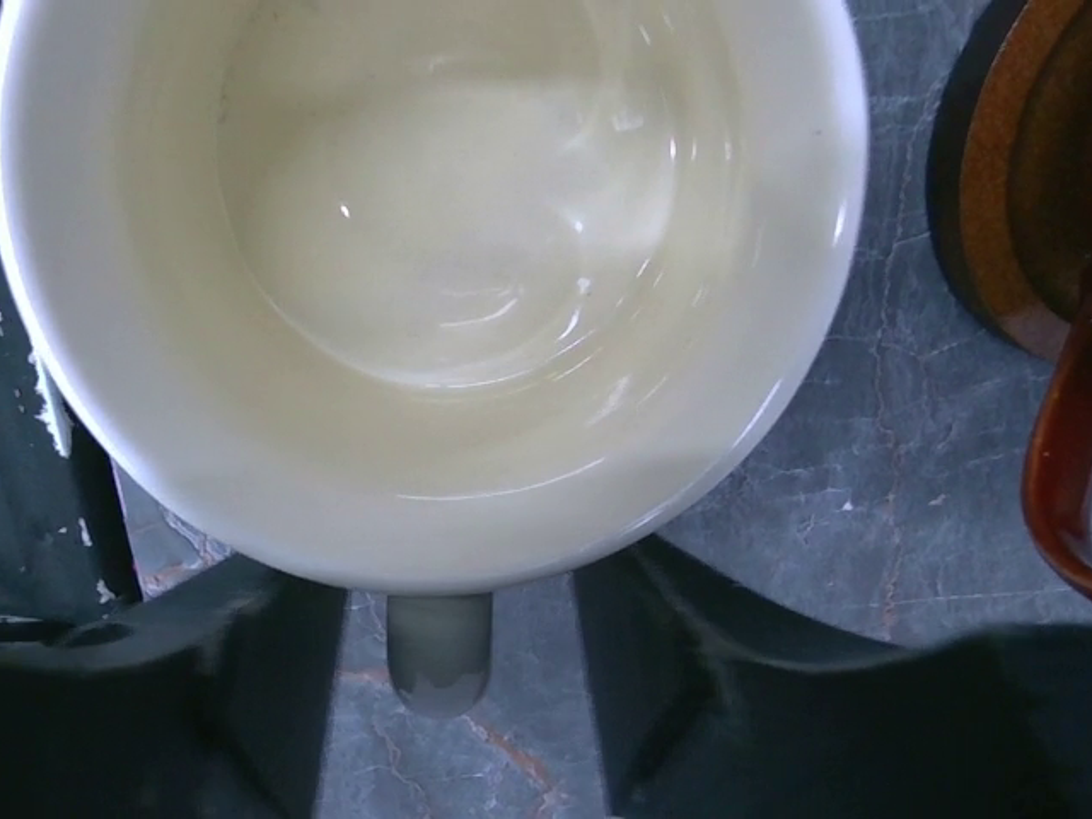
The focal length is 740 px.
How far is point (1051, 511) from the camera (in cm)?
13.3
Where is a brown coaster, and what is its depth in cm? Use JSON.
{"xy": [1048, 52], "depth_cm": 14.2}
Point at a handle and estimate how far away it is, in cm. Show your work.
Pixel: (439, 627)
Endpoints: (388, 656), (488, 656)
Span in the image = 488 − 388 = 100 px
Actual span ≈ 1.5 cm
Depth = focal length × actual span / span in the image = 740 × 1.5 / 100 = 11.1 cm
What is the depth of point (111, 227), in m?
0.083
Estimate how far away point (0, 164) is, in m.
0.076
